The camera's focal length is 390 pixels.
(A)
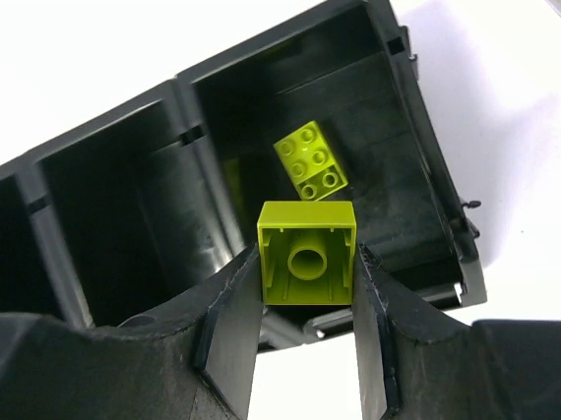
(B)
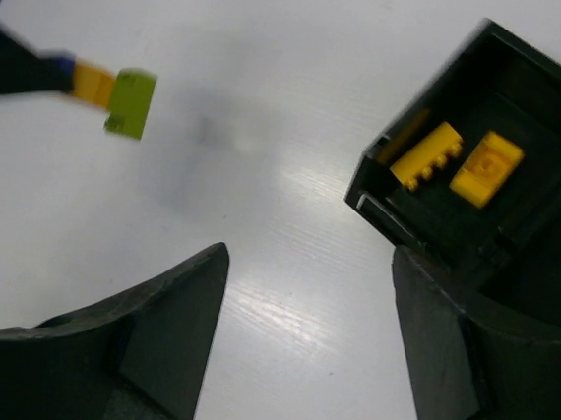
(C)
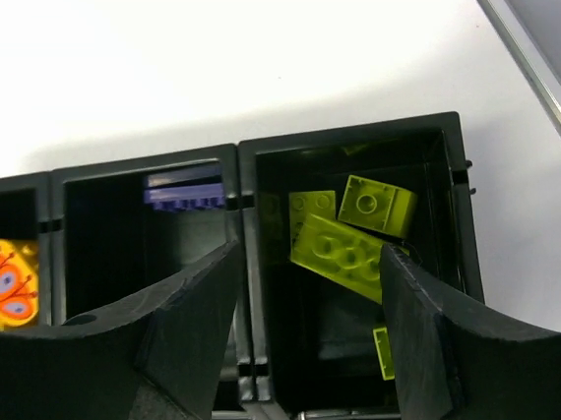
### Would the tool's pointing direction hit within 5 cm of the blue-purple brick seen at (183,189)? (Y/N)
N.

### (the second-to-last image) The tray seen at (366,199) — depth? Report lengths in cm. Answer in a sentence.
The camera depth at the tray seen at (366,199) is 32.8 cm.

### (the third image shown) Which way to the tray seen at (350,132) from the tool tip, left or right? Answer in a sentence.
Compared with the jaws, the tray seen at (350,132) is off to the right.

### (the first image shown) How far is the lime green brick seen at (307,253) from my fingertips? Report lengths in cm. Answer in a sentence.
From the end effector fingertips to the lime green brick seen at (307,253) it is 0.6 cm.

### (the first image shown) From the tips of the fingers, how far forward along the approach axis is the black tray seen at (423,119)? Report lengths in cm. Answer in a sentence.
The gripper's remaining advance to be level with the black tray seen at (423,119) is 6.5 cm.

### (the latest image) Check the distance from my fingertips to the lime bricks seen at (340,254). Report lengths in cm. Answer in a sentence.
The lime bricks seen at (340,254) are located 8.2 cm from the end effector's fingertips.

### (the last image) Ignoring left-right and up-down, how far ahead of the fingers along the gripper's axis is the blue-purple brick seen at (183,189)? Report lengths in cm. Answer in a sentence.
Projected onto the approach axis, the distance from the fingertips to the blue-purple brick seen at (183,189) comes to 9.2 cm.

